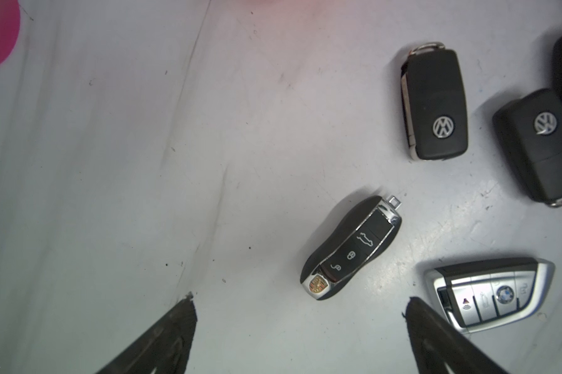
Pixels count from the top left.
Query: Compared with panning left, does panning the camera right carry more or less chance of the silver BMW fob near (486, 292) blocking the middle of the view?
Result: more
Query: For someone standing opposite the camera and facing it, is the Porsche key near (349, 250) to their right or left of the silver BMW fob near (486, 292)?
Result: right
